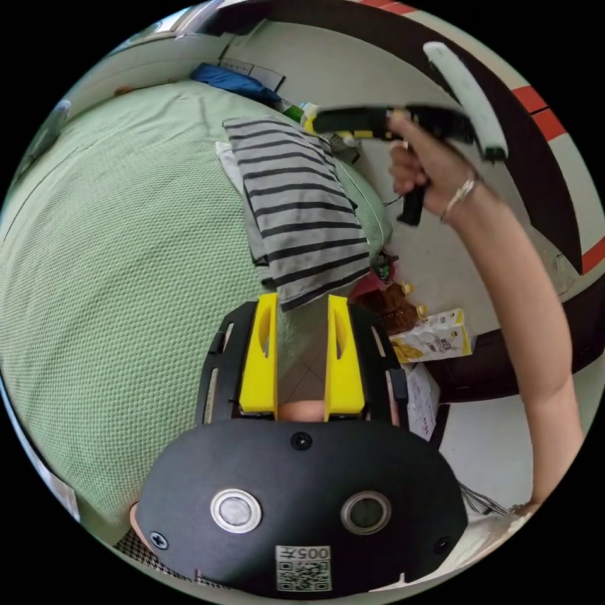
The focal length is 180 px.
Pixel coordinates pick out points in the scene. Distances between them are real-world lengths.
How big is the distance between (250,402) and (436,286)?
49.85 inches

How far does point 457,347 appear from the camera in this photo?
919 millimetres

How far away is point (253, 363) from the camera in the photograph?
0.076m

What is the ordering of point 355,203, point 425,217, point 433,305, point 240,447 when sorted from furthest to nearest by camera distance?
point 433,305, point 425,217, point 355,203, point 240,447

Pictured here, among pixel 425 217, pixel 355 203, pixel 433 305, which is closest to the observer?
pixel 355 203

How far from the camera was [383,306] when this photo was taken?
117.5 centimetres

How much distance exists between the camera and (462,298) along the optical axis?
0.883 m

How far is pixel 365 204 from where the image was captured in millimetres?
652

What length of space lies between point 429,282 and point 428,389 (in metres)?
1.289

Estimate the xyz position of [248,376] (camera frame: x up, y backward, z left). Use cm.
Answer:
(-3.0, -7.1, 2.5)

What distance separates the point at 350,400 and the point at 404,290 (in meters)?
1.155

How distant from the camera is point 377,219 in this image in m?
0.676

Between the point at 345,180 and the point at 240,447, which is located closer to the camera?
the point at 240,447

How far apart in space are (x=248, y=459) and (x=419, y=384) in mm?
1895

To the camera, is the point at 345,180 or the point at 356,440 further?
the point at 345,180

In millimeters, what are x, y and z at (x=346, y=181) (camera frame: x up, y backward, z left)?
(530, -627, -175)

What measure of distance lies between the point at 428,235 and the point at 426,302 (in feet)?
1.561

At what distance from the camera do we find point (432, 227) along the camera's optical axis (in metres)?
0.781

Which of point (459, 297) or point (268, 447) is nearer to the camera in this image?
point (268, 447)

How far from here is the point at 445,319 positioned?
95.2cm

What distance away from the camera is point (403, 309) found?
3.665 feet

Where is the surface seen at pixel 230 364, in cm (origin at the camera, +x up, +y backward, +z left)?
(-2.7, -7.4, 3.5)

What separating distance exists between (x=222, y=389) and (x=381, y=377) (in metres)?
0.071
